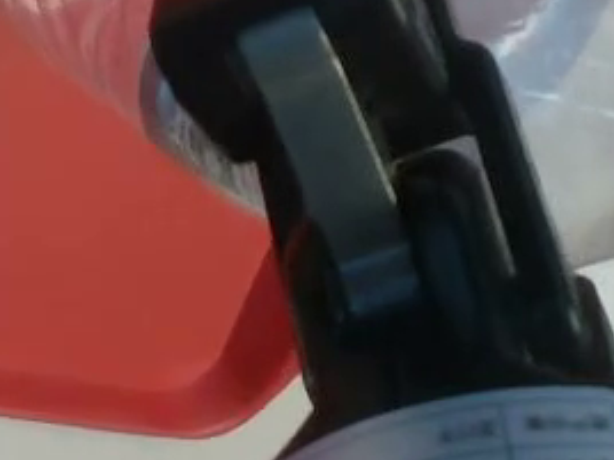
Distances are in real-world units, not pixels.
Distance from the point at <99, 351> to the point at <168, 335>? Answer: Roughly 1.1 in.
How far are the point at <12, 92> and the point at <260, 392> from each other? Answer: Just about 5.6 in.
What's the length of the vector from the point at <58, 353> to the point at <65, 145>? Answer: About 2.7 in apart.
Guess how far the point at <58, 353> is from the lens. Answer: It's 17.1 in away.
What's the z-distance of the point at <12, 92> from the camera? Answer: Around 15.4 in.
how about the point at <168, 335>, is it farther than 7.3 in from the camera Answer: yes
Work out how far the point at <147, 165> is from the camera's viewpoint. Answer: About 17.0 in from the camera.
